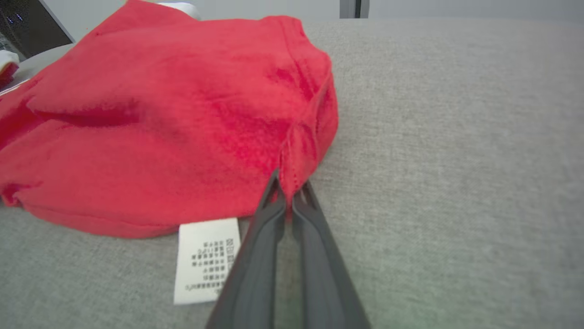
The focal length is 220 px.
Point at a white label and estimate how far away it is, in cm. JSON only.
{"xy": [207, 238], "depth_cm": 9.8}
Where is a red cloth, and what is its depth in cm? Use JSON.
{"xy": [183, 104], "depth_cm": 12.0}
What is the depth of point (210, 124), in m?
0.12
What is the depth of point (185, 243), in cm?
9.7
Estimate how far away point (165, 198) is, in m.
0.11
